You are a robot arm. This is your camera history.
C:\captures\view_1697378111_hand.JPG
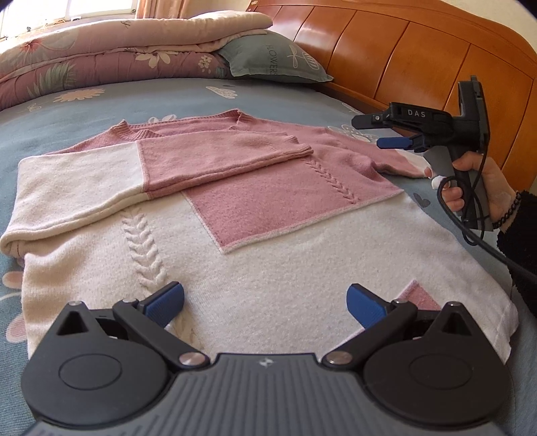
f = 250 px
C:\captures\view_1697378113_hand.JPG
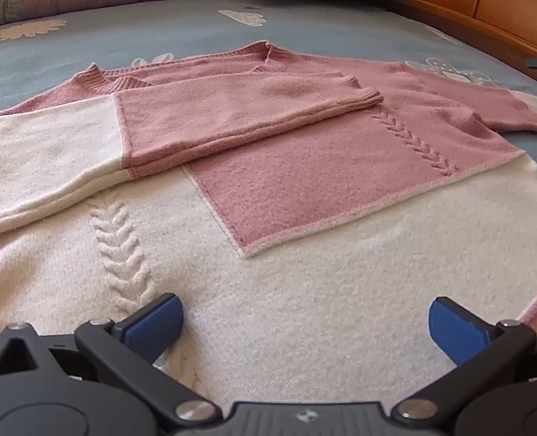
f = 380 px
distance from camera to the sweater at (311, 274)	172 mm
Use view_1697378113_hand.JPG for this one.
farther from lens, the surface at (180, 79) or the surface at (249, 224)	The surface at (180, 79)
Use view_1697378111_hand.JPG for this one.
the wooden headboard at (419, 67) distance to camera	610 mm
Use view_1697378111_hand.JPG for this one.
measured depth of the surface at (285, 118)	499 mm
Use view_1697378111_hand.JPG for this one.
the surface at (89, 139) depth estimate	264 mm
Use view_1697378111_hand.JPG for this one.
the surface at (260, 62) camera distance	719 mm
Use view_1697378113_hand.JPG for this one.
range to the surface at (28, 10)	585 mm
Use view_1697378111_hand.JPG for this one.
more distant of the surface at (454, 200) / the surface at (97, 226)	The surface at (454, 200)
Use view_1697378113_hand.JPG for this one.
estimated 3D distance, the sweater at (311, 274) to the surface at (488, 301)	94 mm
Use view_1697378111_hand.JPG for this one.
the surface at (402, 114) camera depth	211 mm
